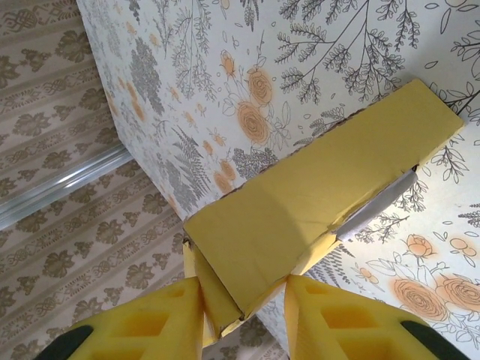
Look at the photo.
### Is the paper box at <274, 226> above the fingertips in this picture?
Yes.

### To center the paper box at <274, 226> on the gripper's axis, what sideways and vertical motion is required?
1 centimetre to the right, then 2 centimetres up.

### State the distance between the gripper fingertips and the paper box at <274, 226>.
~2 centimetres.

